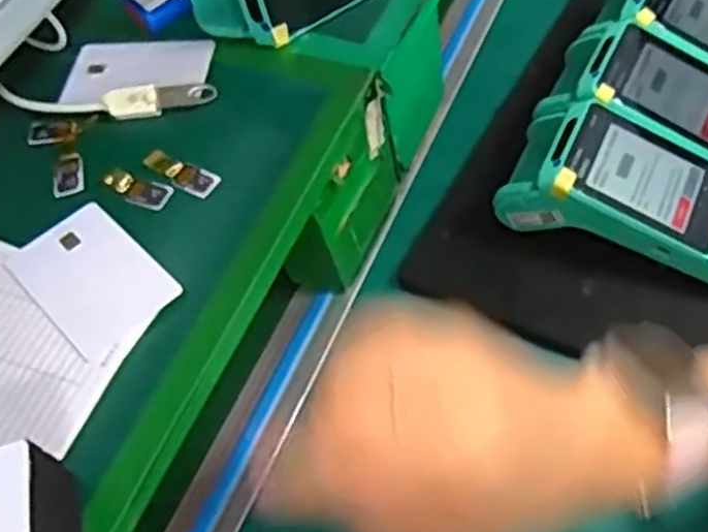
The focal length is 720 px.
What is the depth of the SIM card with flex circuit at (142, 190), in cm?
38.8
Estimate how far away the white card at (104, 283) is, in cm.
36.2
